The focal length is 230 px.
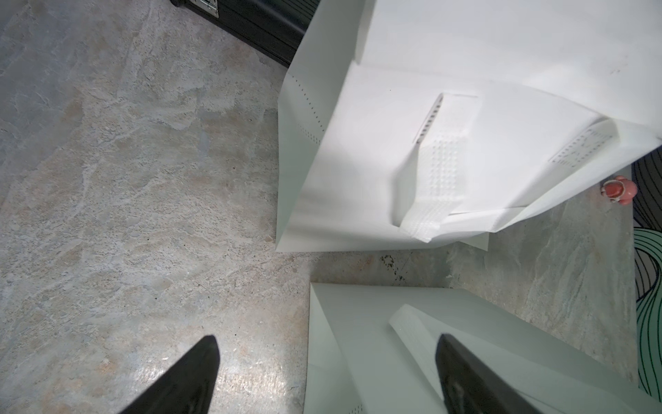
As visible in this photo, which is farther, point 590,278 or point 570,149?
point 590,278

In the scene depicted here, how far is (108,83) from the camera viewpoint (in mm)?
233

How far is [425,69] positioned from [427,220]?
0.281 ft

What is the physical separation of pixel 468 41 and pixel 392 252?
0.856ft

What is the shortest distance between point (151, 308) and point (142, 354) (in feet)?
0.129

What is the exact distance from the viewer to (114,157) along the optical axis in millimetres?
228

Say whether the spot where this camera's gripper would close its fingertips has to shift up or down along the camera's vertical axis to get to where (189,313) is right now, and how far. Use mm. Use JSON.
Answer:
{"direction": "down", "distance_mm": 47}

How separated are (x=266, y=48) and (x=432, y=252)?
33.5 cm

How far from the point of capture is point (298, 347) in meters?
0.263

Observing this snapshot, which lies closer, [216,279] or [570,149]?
[570,149]

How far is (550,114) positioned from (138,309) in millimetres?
343

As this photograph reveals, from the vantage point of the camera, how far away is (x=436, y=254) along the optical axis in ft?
1.117

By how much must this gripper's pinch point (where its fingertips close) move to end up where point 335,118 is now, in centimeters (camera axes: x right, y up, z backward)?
(0.4, 8.7, -0.2)

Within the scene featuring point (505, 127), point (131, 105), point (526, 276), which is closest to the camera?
point (505, 127)

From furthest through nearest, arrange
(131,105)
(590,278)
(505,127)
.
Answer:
1. (590,278)
2. (131,105)
3. (505,127)

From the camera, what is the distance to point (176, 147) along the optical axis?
0.809ft

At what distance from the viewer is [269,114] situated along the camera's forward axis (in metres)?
0.281

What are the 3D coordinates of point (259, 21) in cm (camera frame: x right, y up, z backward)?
(-7.2, 18.9, -24.8)

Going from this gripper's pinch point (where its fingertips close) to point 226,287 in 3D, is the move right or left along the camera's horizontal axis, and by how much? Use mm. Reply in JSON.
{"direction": "left", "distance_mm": 107}

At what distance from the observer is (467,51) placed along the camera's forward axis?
85 mm

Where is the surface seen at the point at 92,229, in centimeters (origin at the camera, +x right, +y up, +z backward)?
(-21.9, -1.6, -21.7)

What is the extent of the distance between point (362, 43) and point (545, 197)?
7.28 inches

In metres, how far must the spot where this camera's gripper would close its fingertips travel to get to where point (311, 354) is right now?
0.173

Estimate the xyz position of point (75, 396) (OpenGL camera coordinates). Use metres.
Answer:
(-0.219, -0.151, -0.201)

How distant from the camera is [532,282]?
1.313 ft

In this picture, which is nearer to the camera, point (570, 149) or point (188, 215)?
point (570, 149)

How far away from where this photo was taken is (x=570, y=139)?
139 millimetres
